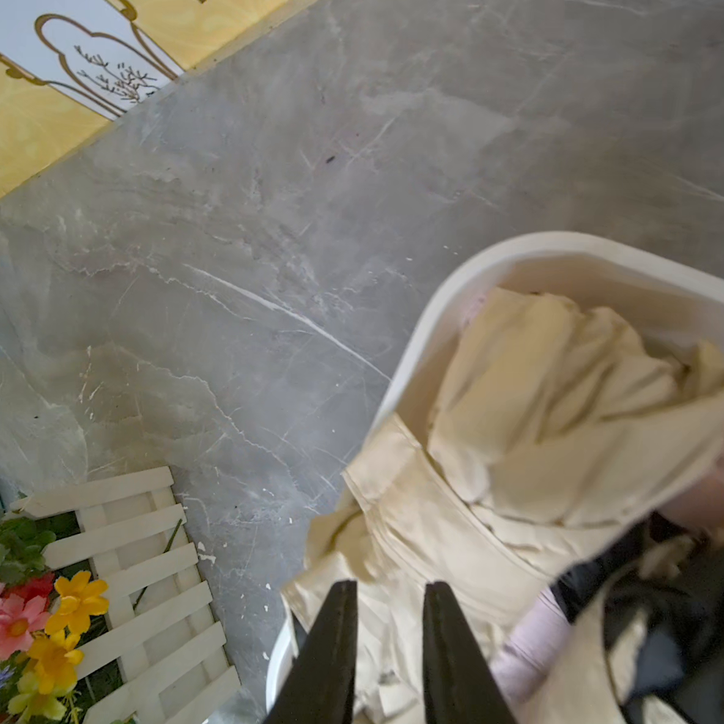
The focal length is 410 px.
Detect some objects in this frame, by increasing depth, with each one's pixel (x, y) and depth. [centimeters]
- colorful artificial flower: [81, 598], 25.8 cm
- colorful artificial flower: [55, 658], 25.8 cm
- colorful artificial flower: [41, 586], 26.8 cm

